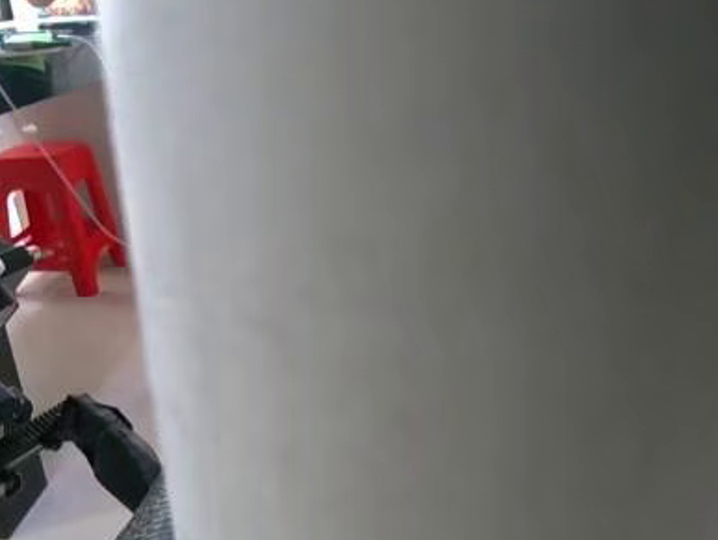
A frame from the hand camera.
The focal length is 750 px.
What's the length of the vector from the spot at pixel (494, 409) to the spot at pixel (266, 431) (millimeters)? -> 15mm.
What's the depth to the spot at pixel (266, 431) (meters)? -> 0.050m.
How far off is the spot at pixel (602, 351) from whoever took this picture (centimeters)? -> 4.5cm.
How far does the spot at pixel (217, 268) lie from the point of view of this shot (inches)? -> 1.9in.
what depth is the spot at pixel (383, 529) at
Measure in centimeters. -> 5.0cm.
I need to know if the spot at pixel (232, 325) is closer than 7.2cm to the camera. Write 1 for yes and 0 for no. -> 1
